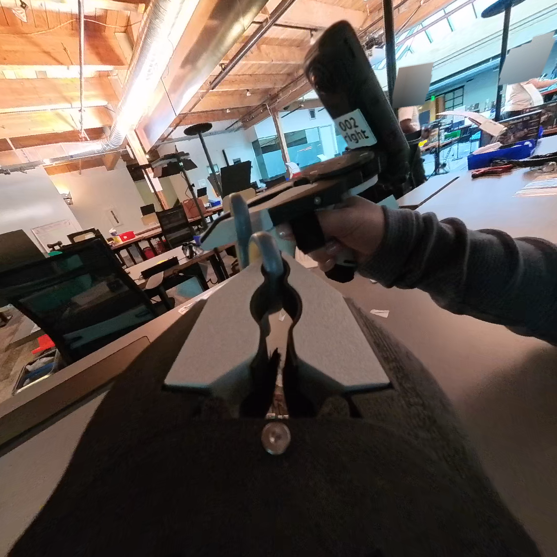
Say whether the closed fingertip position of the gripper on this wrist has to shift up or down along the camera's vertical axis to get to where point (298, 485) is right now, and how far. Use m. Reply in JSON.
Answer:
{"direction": "down", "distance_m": 0.054}

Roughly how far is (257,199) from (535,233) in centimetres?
77.6

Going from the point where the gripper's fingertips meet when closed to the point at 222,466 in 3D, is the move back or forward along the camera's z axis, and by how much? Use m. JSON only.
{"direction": "back", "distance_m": 0.106}

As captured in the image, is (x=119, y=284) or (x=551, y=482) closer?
(x=551, y=482)

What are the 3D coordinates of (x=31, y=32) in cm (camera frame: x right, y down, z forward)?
(-304.9, -304.2, 288.4)

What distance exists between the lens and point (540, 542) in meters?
0.146

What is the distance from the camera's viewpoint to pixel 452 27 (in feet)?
15.531

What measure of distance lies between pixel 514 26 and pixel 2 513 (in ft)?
25.727

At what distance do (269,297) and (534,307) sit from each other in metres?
0.240

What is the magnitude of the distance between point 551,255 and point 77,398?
0.648 meters

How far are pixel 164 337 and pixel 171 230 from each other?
4.163 m

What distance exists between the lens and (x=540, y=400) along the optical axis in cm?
21.3

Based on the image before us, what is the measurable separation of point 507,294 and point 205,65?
4262 mm

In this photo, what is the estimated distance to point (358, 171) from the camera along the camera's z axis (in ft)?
0.561

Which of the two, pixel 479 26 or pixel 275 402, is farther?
pixel 479 26

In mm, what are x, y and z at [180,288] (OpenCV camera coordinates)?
(-1038, 106, 2471)

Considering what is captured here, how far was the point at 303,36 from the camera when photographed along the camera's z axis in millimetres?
4920

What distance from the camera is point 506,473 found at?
0.177 m

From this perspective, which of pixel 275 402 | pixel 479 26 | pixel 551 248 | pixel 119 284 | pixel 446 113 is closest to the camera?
pixel 551 248

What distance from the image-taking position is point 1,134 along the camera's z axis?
171.13 inches

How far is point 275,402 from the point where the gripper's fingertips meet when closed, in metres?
0.213

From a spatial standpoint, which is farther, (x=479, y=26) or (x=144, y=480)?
(x=479, y=26)

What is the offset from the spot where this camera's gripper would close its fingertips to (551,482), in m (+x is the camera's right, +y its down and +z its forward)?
(0.195, 0.161, 0.015)

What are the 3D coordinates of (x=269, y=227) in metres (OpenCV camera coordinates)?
(-0.007, -0.039, 0.180)

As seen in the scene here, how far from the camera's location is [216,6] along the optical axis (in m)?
2.642

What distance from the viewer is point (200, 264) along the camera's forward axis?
231.2 cm

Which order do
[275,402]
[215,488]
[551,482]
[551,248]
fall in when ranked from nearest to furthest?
[215,488] → [551,482] → [551,248] → [275,402]
